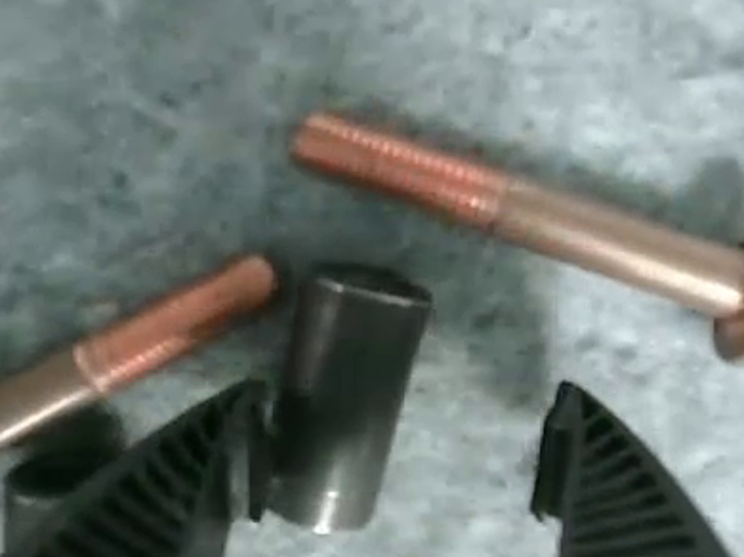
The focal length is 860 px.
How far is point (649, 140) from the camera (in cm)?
12.1
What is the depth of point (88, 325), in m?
0.127
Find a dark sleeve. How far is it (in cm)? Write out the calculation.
Pixel: (350, 397)
Edges: (278, 380), (399, 414)
Apparent size = √((399 - 278)² + (414 - 380)²) = 126 px
Real size ≈ 1.6 cm
Depth = focal length × real size / apparent size = 860 × 1.6 / 126 = 10.9 cm
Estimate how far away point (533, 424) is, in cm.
12.7
